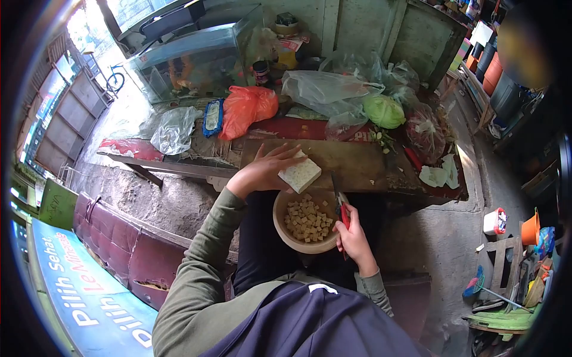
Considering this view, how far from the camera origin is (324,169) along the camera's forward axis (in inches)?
19.59

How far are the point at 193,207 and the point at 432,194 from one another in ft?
4.573

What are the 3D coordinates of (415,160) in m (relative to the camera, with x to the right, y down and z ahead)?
(0.422, -0.070, 0.512)

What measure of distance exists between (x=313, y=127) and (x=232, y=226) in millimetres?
409

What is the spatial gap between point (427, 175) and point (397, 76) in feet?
1.243

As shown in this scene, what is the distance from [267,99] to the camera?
509 mm

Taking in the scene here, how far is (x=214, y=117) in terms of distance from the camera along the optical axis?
55.6 cm

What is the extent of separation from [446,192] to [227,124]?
2.631ft

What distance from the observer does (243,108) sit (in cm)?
51.2

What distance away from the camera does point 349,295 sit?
0.825 feet

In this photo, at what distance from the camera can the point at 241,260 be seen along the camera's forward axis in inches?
19.93

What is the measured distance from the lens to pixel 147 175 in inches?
41.61

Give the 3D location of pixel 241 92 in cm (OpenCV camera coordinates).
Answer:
(-15.2, -27.3, 50.1)

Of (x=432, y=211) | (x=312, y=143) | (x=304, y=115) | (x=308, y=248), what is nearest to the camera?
(x=308, y=248)

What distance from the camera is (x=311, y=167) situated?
0.461 m

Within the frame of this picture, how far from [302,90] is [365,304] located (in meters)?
0.562

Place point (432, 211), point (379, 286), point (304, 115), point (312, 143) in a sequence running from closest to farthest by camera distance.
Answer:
point (379, 286) < point (312, 143) < point (304, 115) < point (432, 211)

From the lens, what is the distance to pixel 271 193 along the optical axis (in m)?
0.569

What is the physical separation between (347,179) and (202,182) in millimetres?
1118

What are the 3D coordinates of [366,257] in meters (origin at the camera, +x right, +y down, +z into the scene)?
(0.162, 0.163, 0.342)

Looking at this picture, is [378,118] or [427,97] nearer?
[378,118]

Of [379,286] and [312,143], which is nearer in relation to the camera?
[379,286]

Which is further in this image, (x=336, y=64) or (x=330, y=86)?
(x=336, y=64)
